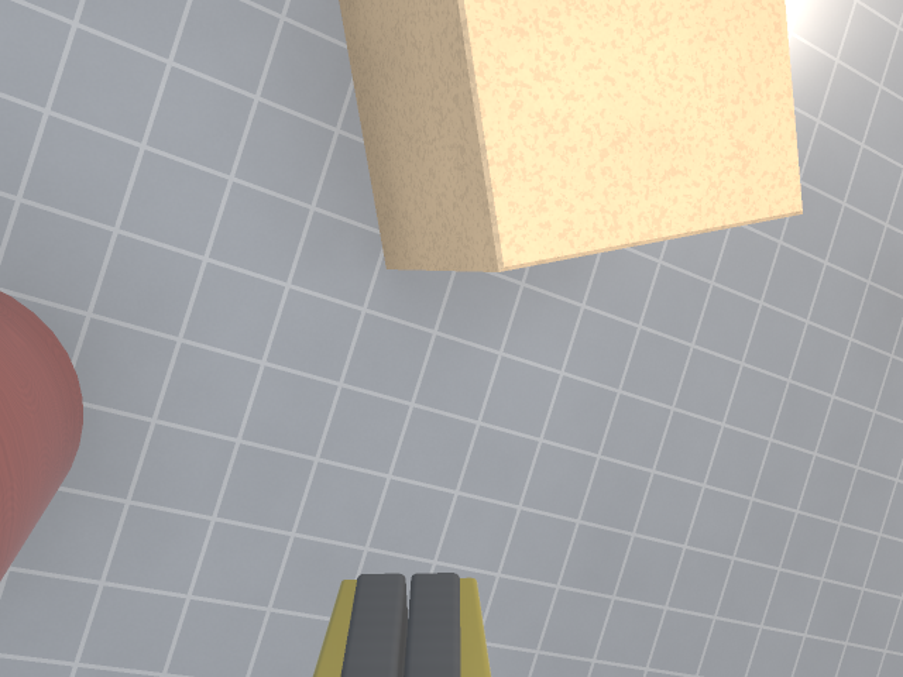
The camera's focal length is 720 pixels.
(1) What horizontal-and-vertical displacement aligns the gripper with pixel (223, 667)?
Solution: 2.3 in left, 2.9 in down.
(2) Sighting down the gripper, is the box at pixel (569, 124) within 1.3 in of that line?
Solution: No.
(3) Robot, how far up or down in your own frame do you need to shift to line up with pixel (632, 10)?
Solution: 3.7 in up.
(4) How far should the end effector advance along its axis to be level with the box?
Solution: 1.8 in.
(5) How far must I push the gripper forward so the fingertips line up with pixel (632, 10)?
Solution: 2.2 in.
